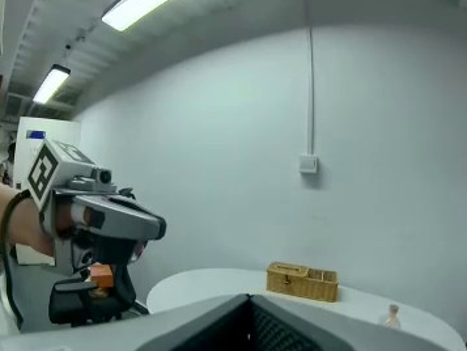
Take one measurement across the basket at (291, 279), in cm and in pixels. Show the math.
Actual size ≈ 30.3 cm
Edges: (267, 276), (337, 287)
Size in pixels = √((337 − 267)² + (287 − 276)²) = 71 px
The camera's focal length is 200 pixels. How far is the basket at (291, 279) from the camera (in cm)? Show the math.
Depth = focal length × actual size / size in pixels = 200 × 30.3 / 71 = 85.4 cm
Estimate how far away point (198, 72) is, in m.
1.301
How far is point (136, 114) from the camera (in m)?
1.609
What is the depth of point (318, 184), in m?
0.975
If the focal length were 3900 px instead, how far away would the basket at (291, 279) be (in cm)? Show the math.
Depth = focal length × actual size / size in pixels = 3900 × 30.3 / 71 = 1664.4 cm
